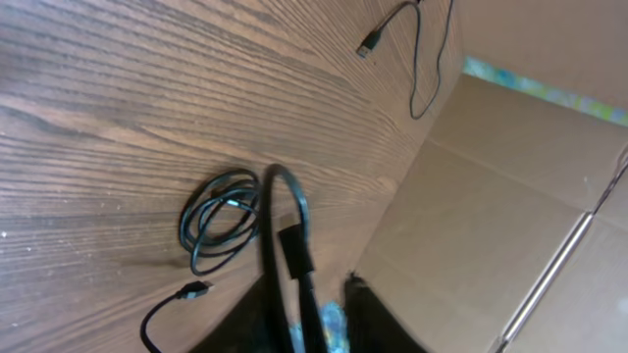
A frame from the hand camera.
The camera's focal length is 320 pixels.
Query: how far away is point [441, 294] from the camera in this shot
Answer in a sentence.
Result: Point [441, 294] appears at a camera distance of 89.5 cm.
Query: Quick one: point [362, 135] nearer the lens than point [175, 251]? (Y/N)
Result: N
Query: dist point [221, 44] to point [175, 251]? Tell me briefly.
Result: Straight-line distance, point [221, 44] to point [175, 251]: 20.2 cm.
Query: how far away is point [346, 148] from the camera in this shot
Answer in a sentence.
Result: The camera is separated from point [346, 148] by 52.3 cm.
